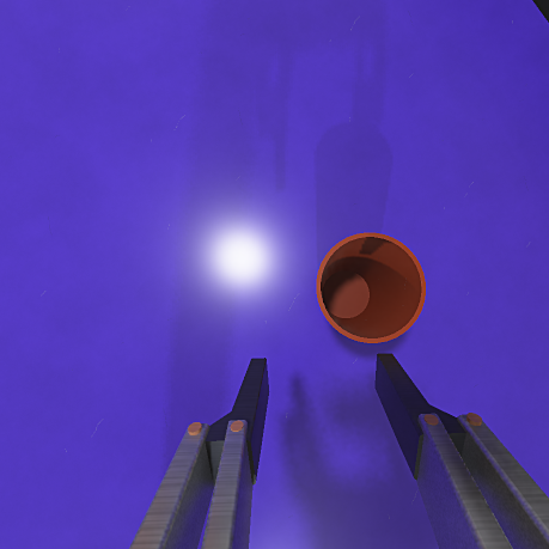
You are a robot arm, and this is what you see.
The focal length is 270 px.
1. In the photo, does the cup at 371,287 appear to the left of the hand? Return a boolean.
false
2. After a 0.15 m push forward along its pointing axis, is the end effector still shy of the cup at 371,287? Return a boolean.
false
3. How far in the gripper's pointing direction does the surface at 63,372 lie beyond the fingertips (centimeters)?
Something like 8.0 cm.
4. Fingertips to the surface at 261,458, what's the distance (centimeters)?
I'd put it at 14.8 cm.
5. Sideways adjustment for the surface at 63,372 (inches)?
My estimate is 8.7 in to the left.
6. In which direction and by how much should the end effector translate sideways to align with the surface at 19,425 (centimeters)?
From here, 25.6 cm to the left.
